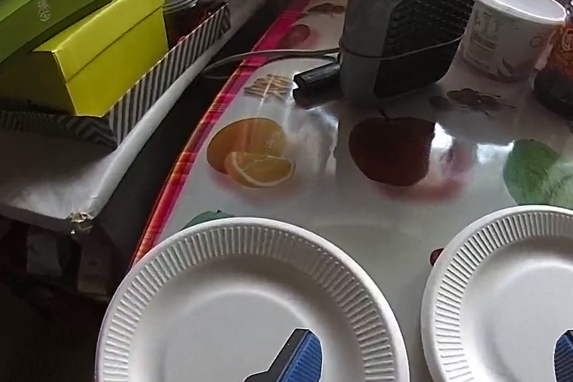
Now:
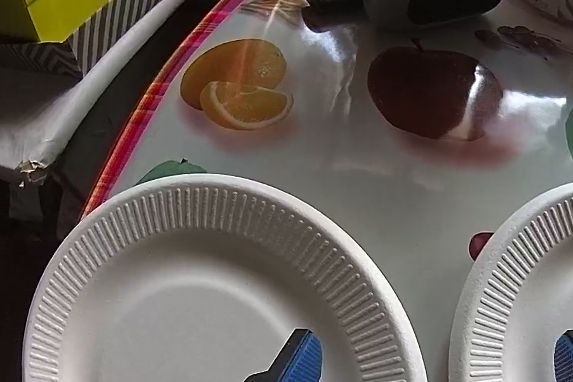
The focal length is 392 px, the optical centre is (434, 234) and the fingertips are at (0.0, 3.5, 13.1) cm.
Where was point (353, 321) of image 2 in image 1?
[354, 314]
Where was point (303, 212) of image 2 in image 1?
[313, 239]
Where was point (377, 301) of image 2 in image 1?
[371, 299]
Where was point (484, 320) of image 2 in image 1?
[443, 306]
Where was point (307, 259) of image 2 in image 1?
[318, 270]
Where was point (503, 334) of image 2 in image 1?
[459, 316]
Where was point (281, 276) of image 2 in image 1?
[301, 284]
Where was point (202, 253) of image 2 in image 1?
[242, 272]
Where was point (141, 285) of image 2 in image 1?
[196, 298]
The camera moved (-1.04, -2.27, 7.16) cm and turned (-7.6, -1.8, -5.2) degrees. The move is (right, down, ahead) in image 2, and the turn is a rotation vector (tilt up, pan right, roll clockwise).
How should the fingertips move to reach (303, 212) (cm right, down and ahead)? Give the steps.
Same point in image 1: (313, 239)
Lens distortion: small
Without the rotation = (313, 239) rotated by (7.6, 1.8, 5.2) degrees = (328, 177)
Shift in y = 177 - 212 = -35 px
Pixels from centre = 177 - 234 = -57 px
Depth = (focal length × move down - pixels from centre × move ahead) / shift = (392 × (-2.27) - (-57) × 7.16) / (-35) = (-889.84 - (-408.12)) / (-35) = -481.72 / (-35) = 13.8 cm
Right of the camera ≈ -4.8 cm
Down from the camera ≈ -0.8 cm
Offset = (right, down, depth) - fingertips = (-4.8, -0.8, 13.8) - (0.0, 3.5, 13.1) = (-4.8, -4.3, 0.7) cm
Between the fingers? no
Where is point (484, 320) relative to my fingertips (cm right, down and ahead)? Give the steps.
Same point in image 1: (443, 306)
Lens distortion: small
Without the rotation = (443, 306) rotated by (7.6, 1.8, 5.2) degrees = (451, 254)
Shift in y = 254 - 320 = -66 px
Pixels from centre = 254 - 234 = 20 px
Depth = (focal length × move down - pixels from centre × move ahead) / shift = (392 × (-2.27) - 20 × 7.16) / (-66) = (-889.84 - 143.2) / (-66) = -1033.04 / (-66) = 15.7 cm
Right of the camera = (x - centre x) × depth / focal length = (484 - 434) × 15.7 / 392 = 2.0 cm
Down from the camera = (y - centre y) × depth / focal length = (320 - 234) × 15.7 / 392 = 3.4 cm
Offset = (right, down, depth) - fingertips = (2.0, 3.4, 15.7) - (0.0, 3.5, 13.1) = (2.0, -0.1, 2.6) cm
Between the fingers? no
